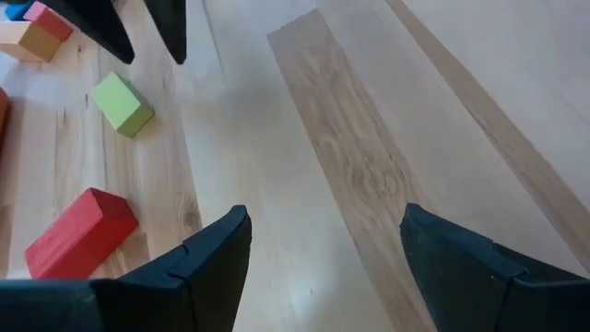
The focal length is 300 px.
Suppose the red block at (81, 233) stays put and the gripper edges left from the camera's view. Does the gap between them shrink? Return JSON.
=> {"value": "yes"}
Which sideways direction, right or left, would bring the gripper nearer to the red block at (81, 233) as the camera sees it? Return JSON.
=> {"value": "left"}
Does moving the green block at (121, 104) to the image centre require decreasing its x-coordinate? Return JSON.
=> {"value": "no"}
